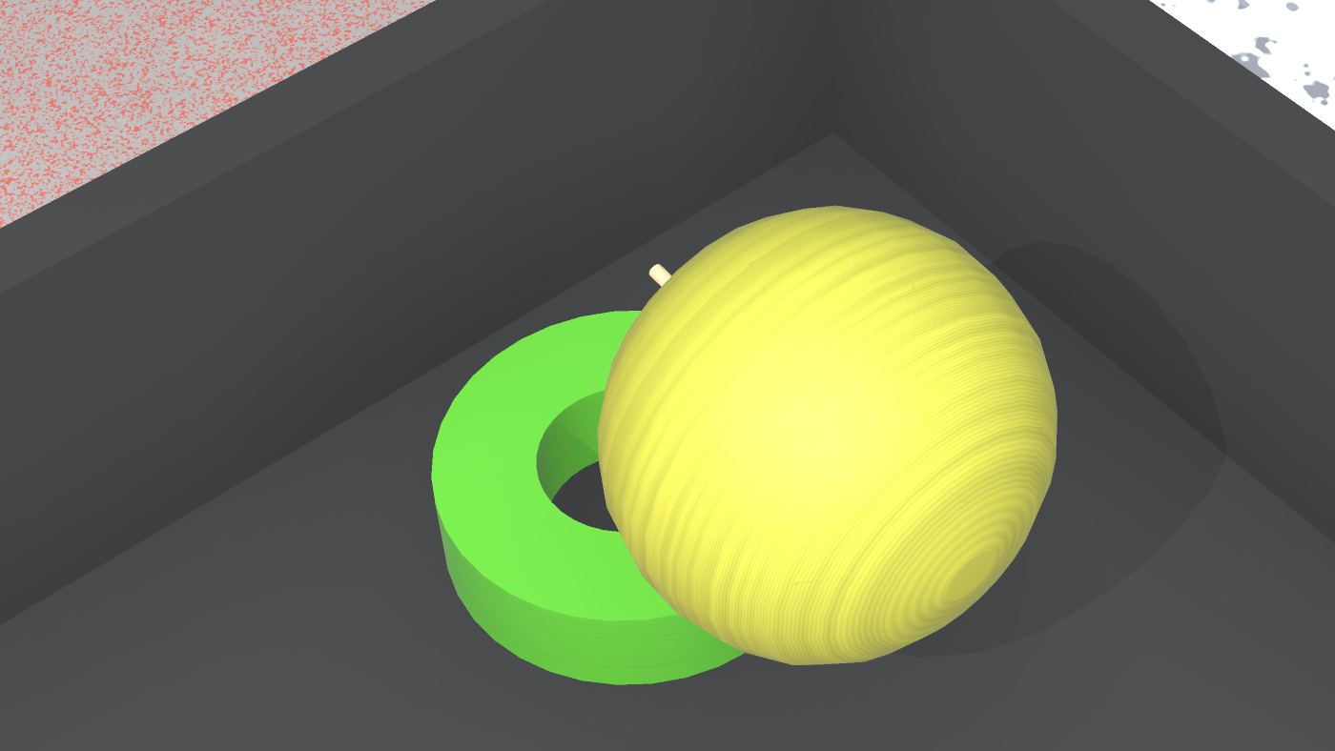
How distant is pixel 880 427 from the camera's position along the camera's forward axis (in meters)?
0.345

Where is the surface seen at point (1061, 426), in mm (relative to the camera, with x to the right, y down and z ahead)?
(72, 9, 448)

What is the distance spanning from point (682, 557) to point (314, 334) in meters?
0.106

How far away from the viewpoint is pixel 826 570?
350 mm

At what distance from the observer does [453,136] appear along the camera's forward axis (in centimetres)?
42.7

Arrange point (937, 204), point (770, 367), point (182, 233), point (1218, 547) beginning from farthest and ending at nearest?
1. point (937, 204)
2. point (1218, 547)
3. point (182, 233)
4. point (770, 367)

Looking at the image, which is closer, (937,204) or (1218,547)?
(1218,547)

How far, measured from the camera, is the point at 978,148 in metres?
0.458

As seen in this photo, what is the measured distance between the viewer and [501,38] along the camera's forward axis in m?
0.420

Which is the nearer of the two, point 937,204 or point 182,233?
point 182,233

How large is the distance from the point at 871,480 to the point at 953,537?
1.7cm

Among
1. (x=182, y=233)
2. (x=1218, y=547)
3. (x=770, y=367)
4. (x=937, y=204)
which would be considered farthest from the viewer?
(x=937, y=204)

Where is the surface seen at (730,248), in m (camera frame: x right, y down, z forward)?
(0.009, -0.019, 0.365)

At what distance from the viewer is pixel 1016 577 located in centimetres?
42.7

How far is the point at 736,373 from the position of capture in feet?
1.147

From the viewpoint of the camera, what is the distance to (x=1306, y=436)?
16.51 inches

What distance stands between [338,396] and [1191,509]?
155mm

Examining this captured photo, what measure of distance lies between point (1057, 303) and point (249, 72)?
106.8 cm

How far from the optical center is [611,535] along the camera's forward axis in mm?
413

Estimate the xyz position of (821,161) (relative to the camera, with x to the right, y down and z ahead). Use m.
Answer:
(0.031, -0.043, 0.495)

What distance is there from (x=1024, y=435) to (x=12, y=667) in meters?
0.182

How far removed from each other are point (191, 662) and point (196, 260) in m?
0.071
